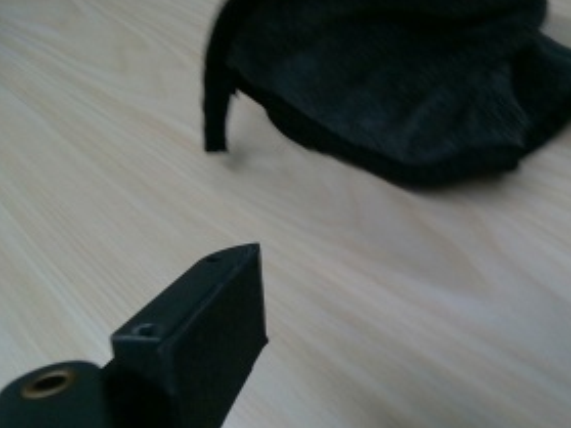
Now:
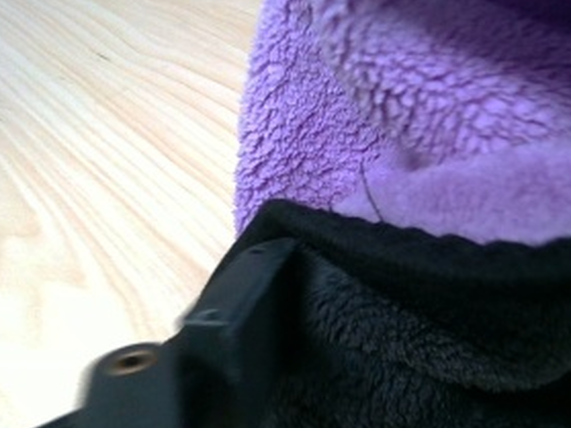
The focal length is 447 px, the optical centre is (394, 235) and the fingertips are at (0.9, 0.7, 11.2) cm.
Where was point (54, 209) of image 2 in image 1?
[152, 34]
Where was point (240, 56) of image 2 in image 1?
out of view
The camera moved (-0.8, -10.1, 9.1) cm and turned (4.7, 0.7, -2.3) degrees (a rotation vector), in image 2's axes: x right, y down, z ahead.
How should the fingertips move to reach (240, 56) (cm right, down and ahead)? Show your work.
In image 1: out of view, so can't triangulate
Estimated depth: about 25.8 cm
Right of the camera = (x - centre x) * depth / focal length = (240 - 394) * 25.8 / 447 = -8.9 cm
Down from the camera = (y - centre y) * depth / focal length = (56 - 235) * 25.8 / 447 = -10.3 cm
From the fingertips = (right, down, depth) - fingertips = (-8.9, -10.3, 25.8) - (0.9, 0.7, 11.2) = (-9.8, -11.0, 14.6) cm
Is that point where the fingertips would close? no
